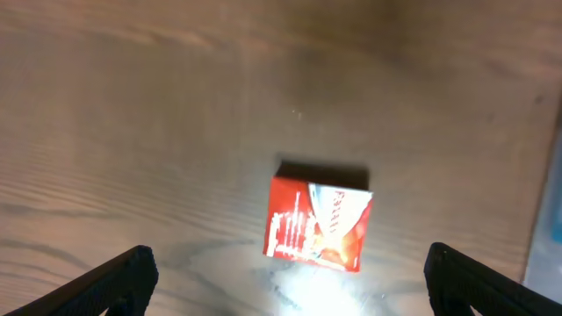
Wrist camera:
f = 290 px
Estimate the left/right move needed to align the gripper with the red box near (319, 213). I need it in centimeters. Roughly is fine.

right by 3

What forward advance puts the fingertips level with the red box, in centimeters? Roughly is fine. Leave out the unit.

12

